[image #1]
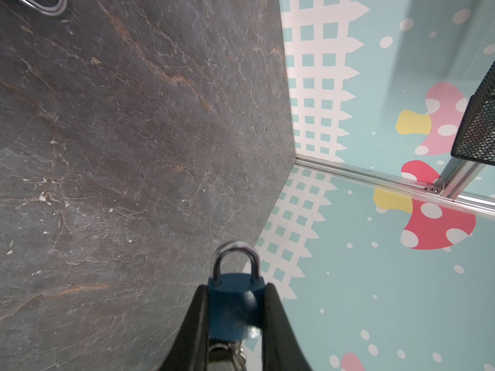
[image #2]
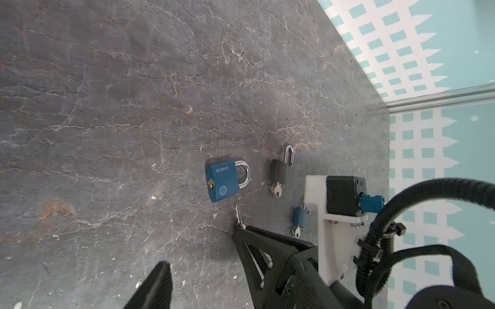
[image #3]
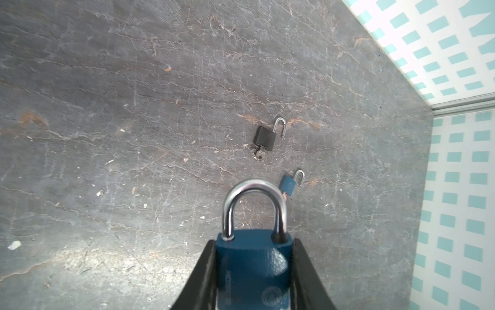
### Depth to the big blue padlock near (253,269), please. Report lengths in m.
0.080 metres

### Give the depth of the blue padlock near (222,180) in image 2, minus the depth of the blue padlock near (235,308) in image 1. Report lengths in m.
0.177 metres

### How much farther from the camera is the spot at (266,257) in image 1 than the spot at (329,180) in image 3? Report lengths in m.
0.323 metres

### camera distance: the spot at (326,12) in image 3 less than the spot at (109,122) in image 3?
no

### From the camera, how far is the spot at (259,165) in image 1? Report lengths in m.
0.532 metres

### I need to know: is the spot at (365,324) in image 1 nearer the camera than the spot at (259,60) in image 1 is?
no

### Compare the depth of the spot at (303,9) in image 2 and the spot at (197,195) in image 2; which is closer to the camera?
the spot at (197,195) in image 2

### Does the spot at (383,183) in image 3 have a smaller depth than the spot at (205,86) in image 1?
no

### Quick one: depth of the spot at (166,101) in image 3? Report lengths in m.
0.231 metres

